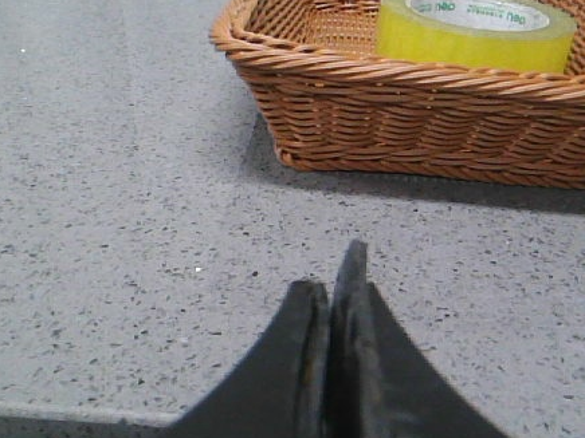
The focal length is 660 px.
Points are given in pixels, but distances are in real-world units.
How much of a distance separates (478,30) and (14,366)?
0.26 meters

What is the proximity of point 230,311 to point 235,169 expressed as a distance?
0.348 ft

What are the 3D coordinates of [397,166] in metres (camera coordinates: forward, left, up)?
(0.315, -0.051, 0.025)

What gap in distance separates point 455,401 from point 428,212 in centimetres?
22.7

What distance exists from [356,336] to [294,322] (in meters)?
0.01

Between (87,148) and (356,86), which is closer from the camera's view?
(356,86)

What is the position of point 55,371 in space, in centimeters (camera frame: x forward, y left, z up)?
(20.6, 7.0, -4.5)

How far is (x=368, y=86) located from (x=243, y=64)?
5.2 cm

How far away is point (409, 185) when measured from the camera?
1.039ft

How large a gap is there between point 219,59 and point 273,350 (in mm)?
401

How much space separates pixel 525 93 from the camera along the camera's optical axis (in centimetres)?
26.0

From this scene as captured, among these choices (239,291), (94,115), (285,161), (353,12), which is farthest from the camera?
(353,12)

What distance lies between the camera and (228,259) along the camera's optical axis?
0.846ft

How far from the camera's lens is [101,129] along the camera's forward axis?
0.35 m

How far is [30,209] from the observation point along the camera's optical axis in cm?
28.2

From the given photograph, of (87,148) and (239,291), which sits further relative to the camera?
(87,148)

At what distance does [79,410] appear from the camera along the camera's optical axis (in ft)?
0.64

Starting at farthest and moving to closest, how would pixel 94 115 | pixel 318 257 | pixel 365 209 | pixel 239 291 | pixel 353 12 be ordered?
pixel 353 12 > pixel 94 115 > pixel 365 209 > pixel 318 257 > pixel 239 291

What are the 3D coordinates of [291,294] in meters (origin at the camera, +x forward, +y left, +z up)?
(0.111, 0.000, -0.012)

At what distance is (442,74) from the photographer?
0.860ft

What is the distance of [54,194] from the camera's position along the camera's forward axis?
293 millimetres

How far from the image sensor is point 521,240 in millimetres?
279

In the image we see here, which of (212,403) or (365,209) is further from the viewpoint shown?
(365,209)
